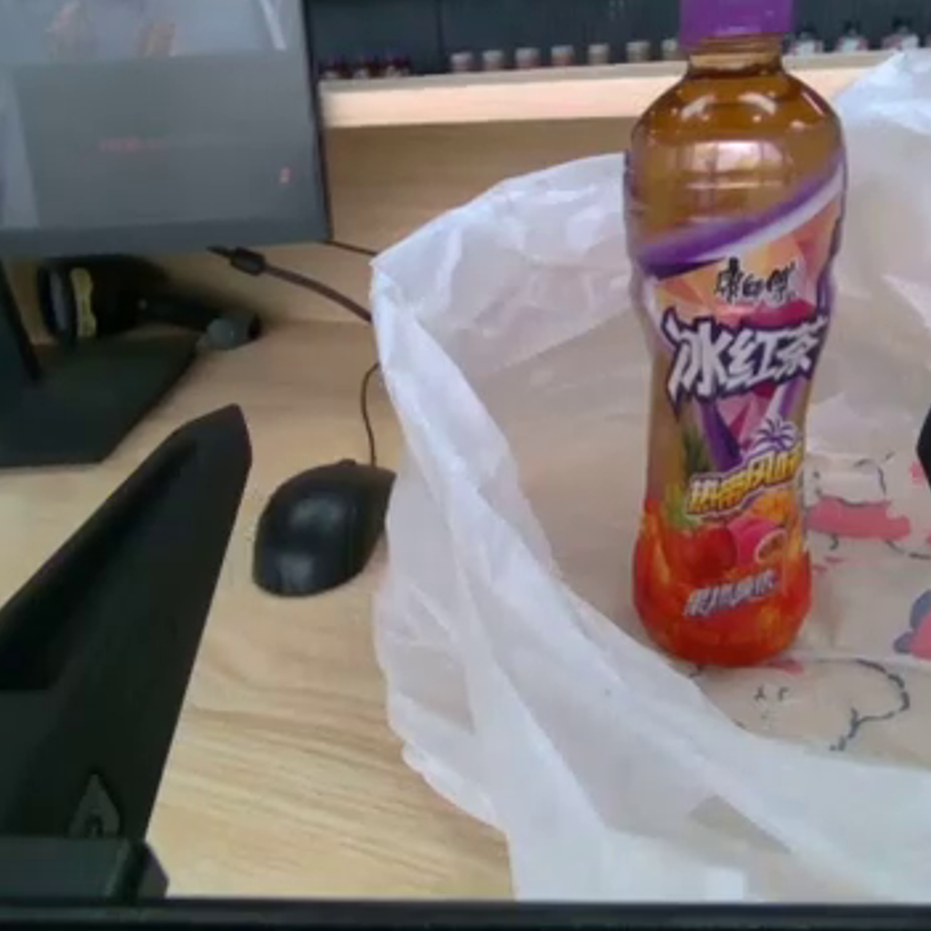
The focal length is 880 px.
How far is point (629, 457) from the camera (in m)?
0.39
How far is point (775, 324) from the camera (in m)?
0.24
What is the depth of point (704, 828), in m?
0.21
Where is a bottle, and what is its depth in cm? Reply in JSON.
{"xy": [733, 237], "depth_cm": 23.3}
